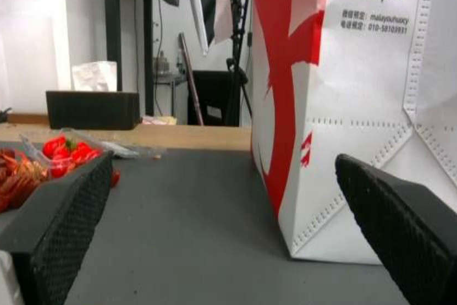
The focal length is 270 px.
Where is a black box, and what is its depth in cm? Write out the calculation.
Pixel: (72, 109)
Opposite edges: (47, 109), (139, 111)
Size in the image = sqrt((139 - 47)^2 + (111 - 109)^2) = 92 px
Physical size ≈ 25.1 cm
Depth = focal length * physical size / size in the image = 270 * 25.1 / 92 = 73.7 cm
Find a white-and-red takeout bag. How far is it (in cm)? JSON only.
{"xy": [358, 29], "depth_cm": 21.2}
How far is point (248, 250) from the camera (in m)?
0.257
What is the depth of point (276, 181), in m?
0.285
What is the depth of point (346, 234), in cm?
23.4
